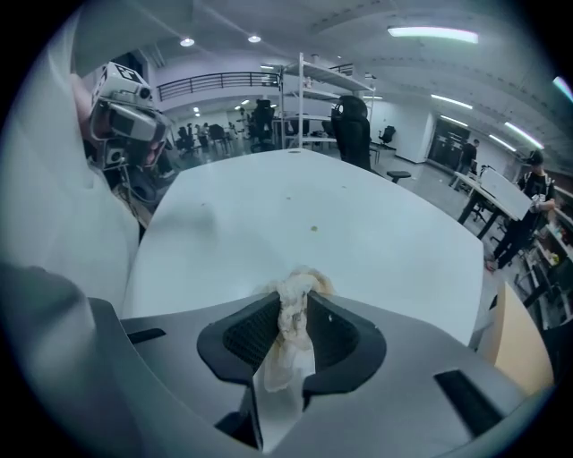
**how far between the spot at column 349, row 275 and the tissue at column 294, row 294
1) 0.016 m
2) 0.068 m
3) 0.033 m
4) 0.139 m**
2

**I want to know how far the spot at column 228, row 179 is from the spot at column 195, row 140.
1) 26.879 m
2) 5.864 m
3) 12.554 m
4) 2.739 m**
2

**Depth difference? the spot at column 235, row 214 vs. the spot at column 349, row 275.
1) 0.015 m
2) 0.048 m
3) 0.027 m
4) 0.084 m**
4

